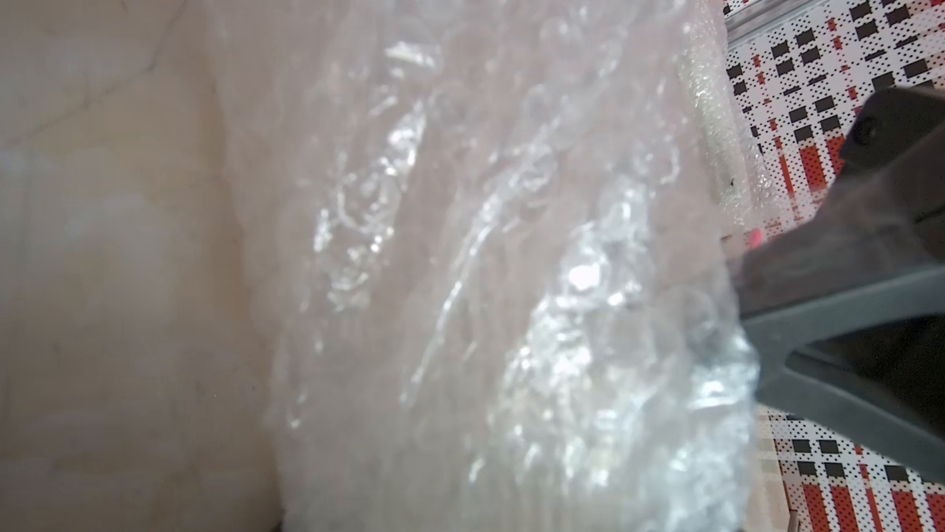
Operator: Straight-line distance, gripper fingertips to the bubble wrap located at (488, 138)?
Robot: Distance is 80 millimeters.
